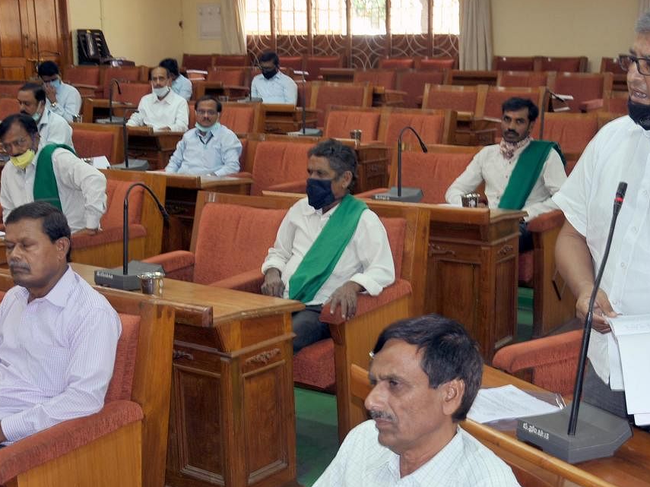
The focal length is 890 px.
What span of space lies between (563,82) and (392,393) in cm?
902

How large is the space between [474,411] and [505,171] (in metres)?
3.09

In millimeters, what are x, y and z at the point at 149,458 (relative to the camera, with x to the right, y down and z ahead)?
(-462, 567, 2364)

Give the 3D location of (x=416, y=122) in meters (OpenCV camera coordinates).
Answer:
(0.64, -0.85, 6.21)

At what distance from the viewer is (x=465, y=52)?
12928 mm

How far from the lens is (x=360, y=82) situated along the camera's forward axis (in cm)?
1011

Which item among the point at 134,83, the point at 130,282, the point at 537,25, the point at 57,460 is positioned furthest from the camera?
the point at 537,25

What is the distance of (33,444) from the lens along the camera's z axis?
2.01m

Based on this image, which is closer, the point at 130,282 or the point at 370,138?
the point at 130,282

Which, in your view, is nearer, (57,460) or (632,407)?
(632,407)

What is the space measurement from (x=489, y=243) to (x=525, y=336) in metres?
0.79

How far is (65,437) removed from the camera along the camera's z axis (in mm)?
2075

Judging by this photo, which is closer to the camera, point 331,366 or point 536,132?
point 331,366

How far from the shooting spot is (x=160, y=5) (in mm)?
15942

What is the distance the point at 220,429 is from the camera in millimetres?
2598

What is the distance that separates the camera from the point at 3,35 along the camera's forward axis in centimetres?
1360

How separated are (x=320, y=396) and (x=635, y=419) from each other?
239 centimetres

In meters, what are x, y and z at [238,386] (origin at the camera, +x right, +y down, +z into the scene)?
(-0.25, 0.41, 2.56)

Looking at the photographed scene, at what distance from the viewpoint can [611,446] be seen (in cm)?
154

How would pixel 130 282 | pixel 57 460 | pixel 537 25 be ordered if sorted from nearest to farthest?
pixel 57 460 → pixel 130 282 → pixel 537 25

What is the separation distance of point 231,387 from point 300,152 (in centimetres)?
287

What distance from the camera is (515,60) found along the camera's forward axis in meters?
12.5

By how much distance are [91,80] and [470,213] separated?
407 inches
